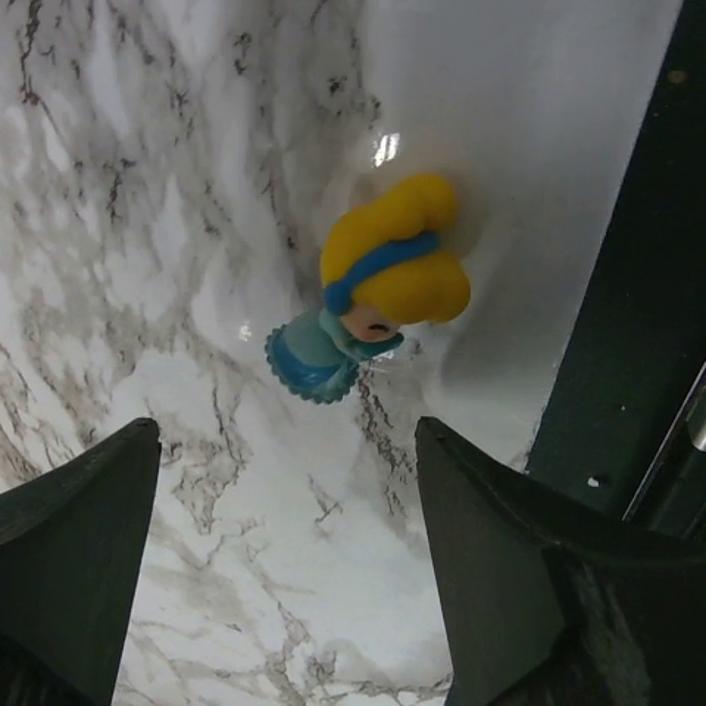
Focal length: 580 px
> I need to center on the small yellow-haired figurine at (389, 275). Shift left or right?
Right.
